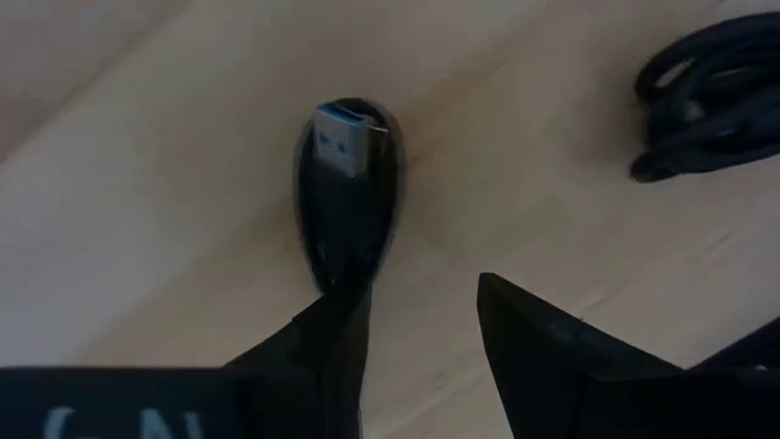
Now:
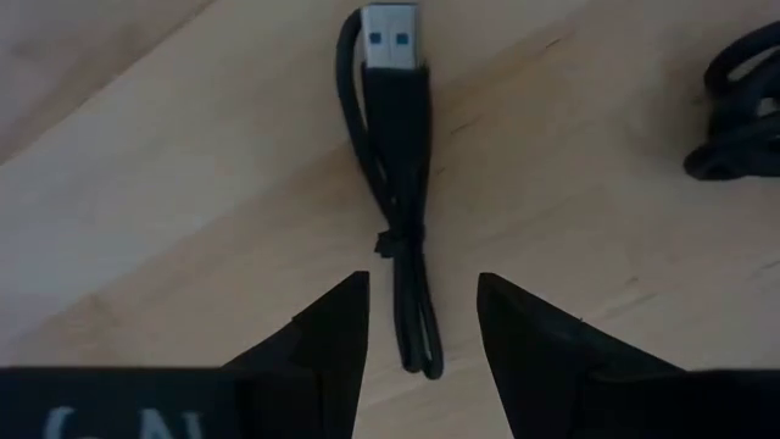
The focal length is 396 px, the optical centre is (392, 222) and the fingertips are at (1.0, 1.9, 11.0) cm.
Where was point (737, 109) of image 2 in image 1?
[671, 116]
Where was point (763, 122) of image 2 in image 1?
[696, 128]
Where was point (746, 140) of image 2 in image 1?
[683, 145]
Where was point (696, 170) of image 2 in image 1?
[643, 175]
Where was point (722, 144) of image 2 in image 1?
[662, 150]
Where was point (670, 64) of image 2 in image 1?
[601, 73]
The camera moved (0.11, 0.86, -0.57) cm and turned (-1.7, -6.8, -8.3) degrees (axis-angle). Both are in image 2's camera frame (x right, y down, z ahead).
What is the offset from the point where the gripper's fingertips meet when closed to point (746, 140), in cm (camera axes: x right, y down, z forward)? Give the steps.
Match in image 1: (683, 145)
Lens distortion: small
Corrected for the turn = (683, 145) rotated by (1.7, 6.8, 8.3) degrees = (775, 175)
Disparity in y = 175 - 140 = 35 px
Pixels from centre = 175 - 222 = -47 px
Depth = (focal length × move down - pixels from centre × move ahead) / disparity = (396 × 0.86 - (-47) × (-0.57)) / 35 = (340.56 - 26.79) / 35 = 313.77 / 35 = 9.0 cm
Right of the camera = (x - centre x) × depth / focal length = (746 - 392) × 9.0 / 396 = 8.0 cm
Down from the camera = (y - centre y) × depth / focal length = (140 - 222) × 9.0 / 396 = -1.9 cm
Offset = (right, down, depth) - fingertips = (8.0, -1.9, 9.0) - (1.0, 1.9, 11.0) = (7.0, -3.8, -2.0) cm
Between the fingers? no
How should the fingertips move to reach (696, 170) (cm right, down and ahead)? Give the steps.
Match in image 1: (643, 175)
Lens distortion: small
Corrected for the turn = (643, 175) rotated by (1.7, 6.8, 8.3) degrees = (721, 202)
Disparity in y = 202 - 170 = 32 px
Pixels from centre = 202 - 222 = -20 px
Depth = (focal length × move down - pixels from centre × move ahead) / disparity = (396 × 0.86 - (-20) × (-0.57)) / 32 = (340.56 - 11.4) / 32 = 329.16 / 32 = 10.3 cm
Right of the camera = (x - centre x) × depth / focal length = (696 - 392) × 10.3 / 396 = 7.9 cm
Down from the camera = (y - centre y) × depth / focal length = (170 - 222) × 10.3 / 396 = -1.4 cm
Offset = (right, down, depth) - fingertips = (7.9, -1.4, 10.3) - (1.0, 1.9, 11.0) = (6.9, -3.3, -0.7) cm
Between the fingers? no
